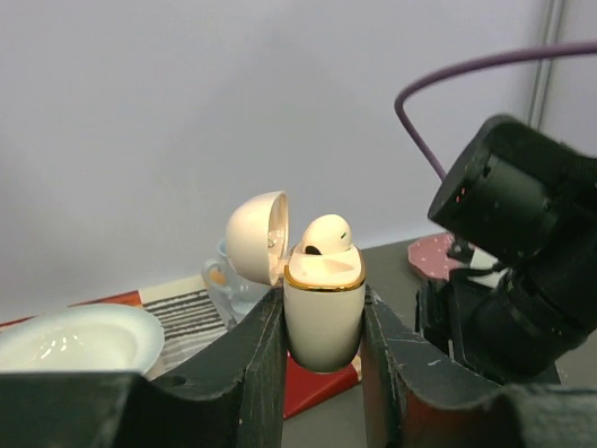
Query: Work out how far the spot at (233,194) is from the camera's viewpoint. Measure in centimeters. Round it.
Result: 72
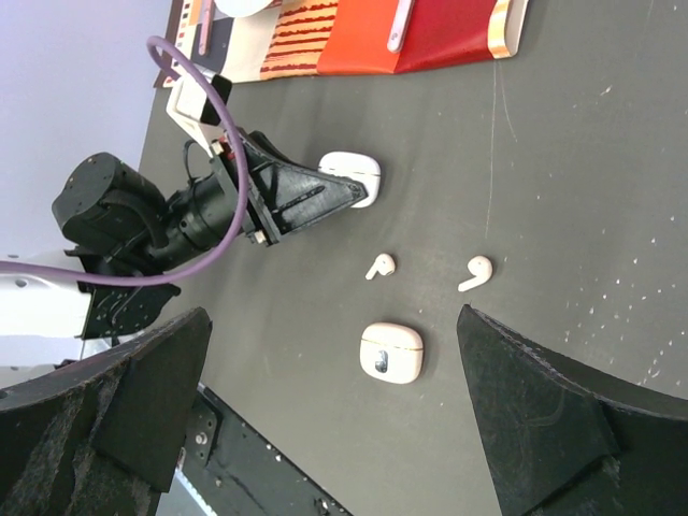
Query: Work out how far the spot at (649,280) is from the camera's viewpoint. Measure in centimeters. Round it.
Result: 25
